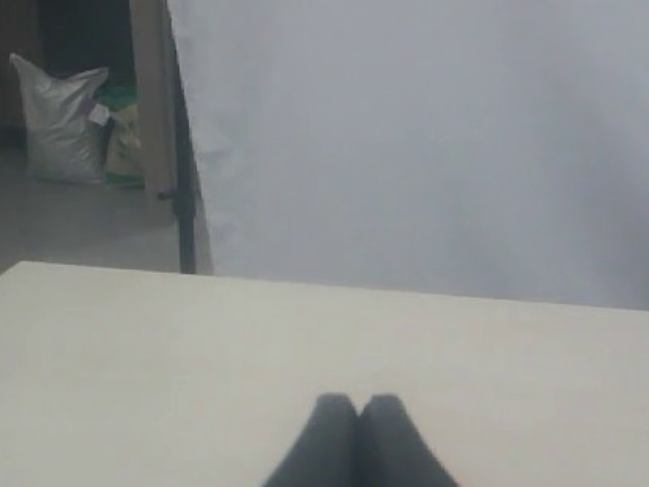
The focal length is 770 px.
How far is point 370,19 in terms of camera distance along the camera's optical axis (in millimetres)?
962

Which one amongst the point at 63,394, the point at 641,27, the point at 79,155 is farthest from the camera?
the point at 79,155

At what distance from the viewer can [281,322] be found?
667mm

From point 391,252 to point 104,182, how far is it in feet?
8.86

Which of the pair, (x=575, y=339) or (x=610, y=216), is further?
(x=610, y=216)

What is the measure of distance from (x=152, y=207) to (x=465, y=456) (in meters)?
2.93

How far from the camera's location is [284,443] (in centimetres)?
49.7

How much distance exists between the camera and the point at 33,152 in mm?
3523

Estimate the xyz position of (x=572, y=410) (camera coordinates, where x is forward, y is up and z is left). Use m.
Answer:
(0.546, -0.119, -0.177)

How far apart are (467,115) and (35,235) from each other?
2.31 m

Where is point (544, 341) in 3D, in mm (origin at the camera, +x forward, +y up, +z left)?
(649, -83, -187)

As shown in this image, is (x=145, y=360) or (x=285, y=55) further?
(x=285, y=55)

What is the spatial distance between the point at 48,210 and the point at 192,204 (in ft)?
7.42

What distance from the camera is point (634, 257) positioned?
1007mm

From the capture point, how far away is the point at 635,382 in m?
0.59

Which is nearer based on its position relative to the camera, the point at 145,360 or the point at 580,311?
the point at 145,360

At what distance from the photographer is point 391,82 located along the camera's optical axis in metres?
0.98

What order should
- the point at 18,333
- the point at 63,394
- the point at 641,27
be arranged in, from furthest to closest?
the point at 641,27 > the point at 18,333 > the point at 63,394

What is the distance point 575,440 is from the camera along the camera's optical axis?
50.9 cm

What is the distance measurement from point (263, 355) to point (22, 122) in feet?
11.50

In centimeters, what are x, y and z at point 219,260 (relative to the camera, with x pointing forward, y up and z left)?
(110.1, -2.5, 14.7)

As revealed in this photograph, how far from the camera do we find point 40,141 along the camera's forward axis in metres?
3.48

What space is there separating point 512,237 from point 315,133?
29.5cm
